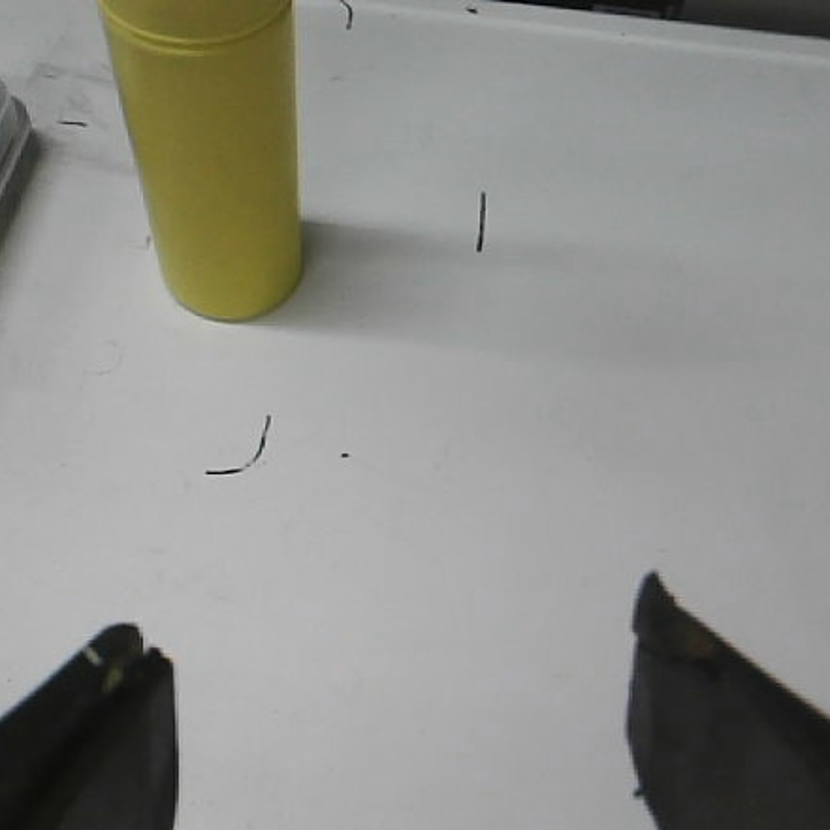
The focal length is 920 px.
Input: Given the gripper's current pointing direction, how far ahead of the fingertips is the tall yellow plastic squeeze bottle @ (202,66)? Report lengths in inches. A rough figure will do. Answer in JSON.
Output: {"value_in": 9}
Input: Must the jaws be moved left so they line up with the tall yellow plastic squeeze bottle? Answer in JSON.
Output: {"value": true}
